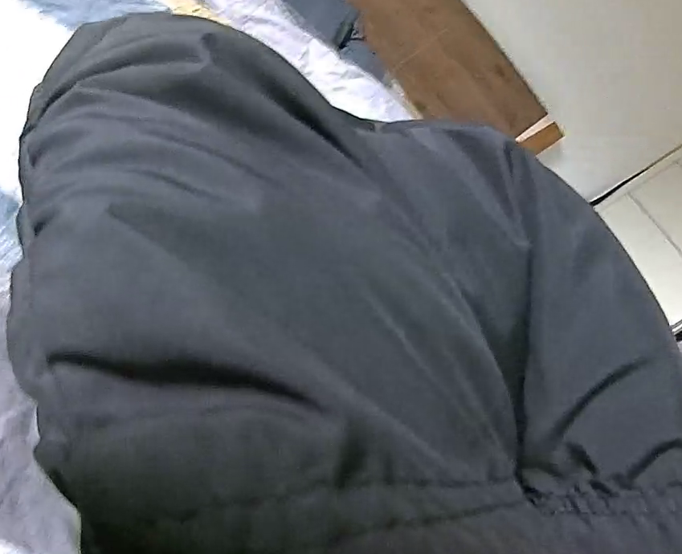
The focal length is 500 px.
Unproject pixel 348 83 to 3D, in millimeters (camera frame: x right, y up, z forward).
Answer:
(-2, 509, 1238)

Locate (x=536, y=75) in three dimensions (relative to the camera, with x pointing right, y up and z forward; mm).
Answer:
(649, 759, 1593)

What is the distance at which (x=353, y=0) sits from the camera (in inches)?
53.16

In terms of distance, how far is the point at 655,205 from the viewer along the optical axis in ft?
5.78

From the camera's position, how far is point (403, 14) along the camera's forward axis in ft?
4.58

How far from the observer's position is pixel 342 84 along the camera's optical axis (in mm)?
1228

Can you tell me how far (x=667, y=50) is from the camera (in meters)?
1.50

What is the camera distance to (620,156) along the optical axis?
6.013ft

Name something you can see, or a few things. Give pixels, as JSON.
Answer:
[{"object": "large dark padded jacket", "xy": [336, 340]}]

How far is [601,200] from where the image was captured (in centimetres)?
197.6

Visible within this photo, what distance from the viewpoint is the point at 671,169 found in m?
1.78

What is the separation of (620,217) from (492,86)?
83.1 cm
